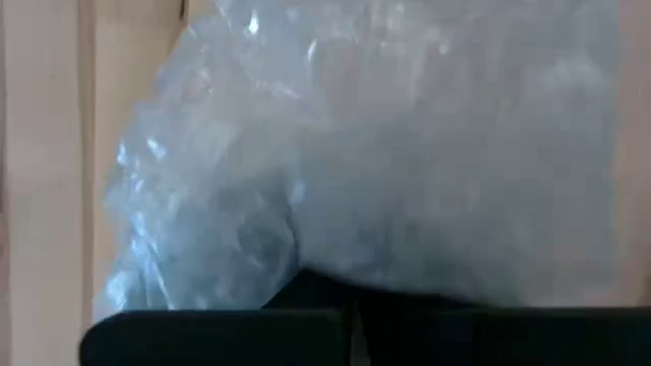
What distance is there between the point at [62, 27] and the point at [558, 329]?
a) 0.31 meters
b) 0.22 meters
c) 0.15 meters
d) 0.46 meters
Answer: b
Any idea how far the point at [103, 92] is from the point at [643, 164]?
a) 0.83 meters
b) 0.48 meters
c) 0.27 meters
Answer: c
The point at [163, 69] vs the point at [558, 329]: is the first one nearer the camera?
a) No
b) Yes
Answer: a
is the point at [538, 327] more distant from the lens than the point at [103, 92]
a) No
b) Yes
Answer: a
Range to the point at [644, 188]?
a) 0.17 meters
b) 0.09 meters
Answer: a
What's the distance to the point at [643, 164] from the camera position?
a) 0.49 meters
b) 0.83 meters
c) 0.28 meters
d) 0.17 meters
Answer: d
